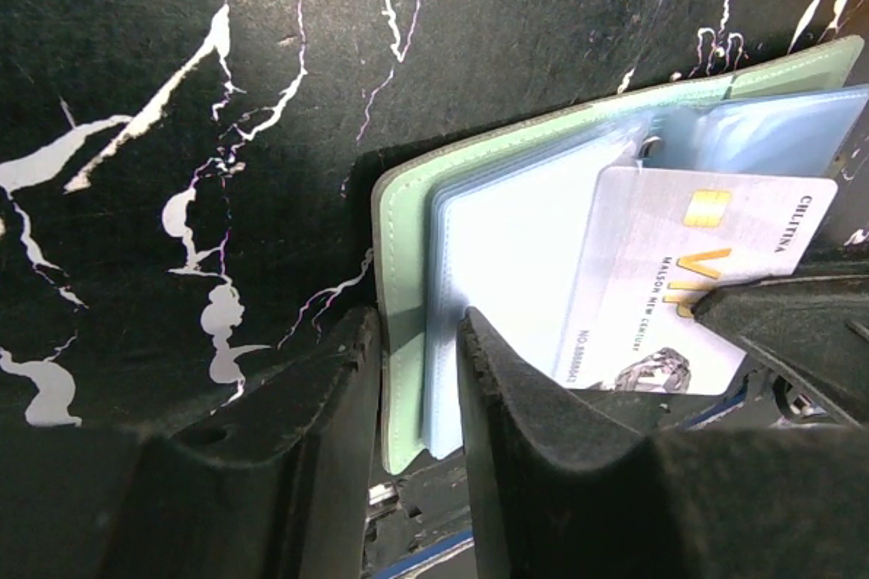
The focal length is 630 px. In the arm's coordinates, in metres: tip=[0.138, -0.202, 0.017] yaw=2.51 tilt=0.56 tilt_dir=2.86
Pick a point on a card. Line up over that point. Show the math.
Card: at (691, 231)
Going straight down, the gripper lands at: (413, 309)
Offset right in the image ≈ 0.068 m
Offset up in the image ≈ 0.010 m
Image right, in the arm's axes = (cos(yaw), sin(yaw)) = (cos(2.51), sin(2.51)) = (-0.807, 0.590)
Image up, in the arm's axes = (-sin(yaw), cos(yaw)) = (-0.590, -0.807)
Move = offset right · image right + offset up · image up = 0.068 · (-0.807, 0.590) + 0.010 · (-0.590, -0.807) = (-0.061, 0.032) m
Target = tip + move = (0.138, -0.202) + (-0.061, 0.032) = (0.077, -0.170) m
Distance to move = √((-0.061)² + 0.032²) = 0.069 m
Already lined up (within 0.02 m)? 0.069 ≥ 0.02, so no
